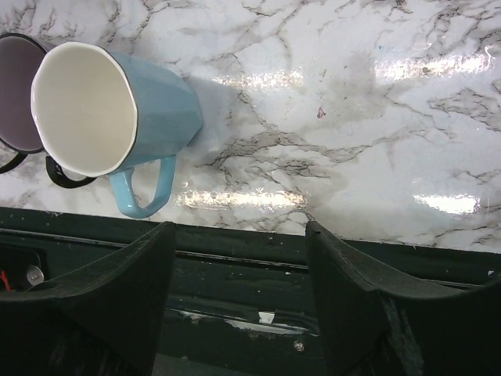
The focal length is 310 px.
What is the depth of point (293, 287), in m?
0.296
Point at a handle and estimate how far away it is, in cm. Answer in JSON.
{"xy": [120, 179], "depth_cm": 20.5}
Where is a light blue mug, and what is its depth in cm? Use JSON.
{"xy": [112, 113], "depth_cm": 22.0}
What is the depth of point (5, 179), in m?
0.382
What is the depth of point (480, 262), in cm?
24.2
